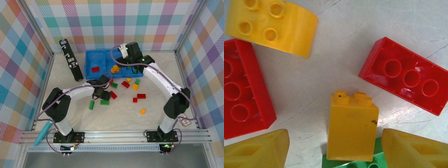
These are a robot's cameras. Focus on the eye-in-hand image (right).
How long is the upright yellow brick at (352, 131), as best you can tell (cm)? Digits only. 4.8
What gripper opening do I need for the upright yellow brick at (352, 131) (cm)? Digits only. 3.1
what is distance of the table at (329, 70) to the camera
Use cm. Digits only. 11.4
How far is the upright yellow brick at (352, 131) from where the picture was taken (cm)? Digits only. 9.0
Estimate the real-world distance between the upright yellow brick at (352, 131) and the table at (329, 70). Use cm. Digits only. 5.2
